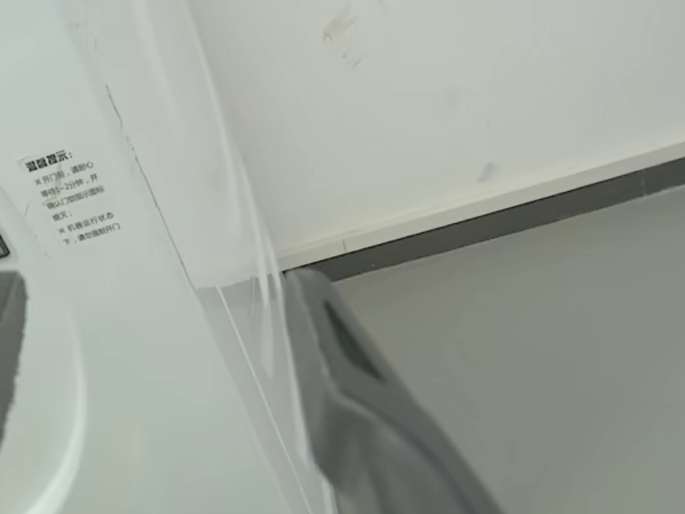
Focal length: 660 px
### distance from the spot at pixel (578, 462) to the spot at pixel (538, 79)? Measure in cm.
The distance separating the spot at pixel (578, 462) and the spot at pixel (538, 79) is roughly 48.1 centimeters.

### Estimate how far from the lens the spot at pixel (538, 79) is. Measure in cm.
The depth at the spot at pixel (538, 79) is 94.2 centimeters.

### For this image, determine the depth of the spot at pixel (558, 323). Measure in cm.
The distance between the lens and the spot at pixel (558, 323) is 88.9 centimeters.

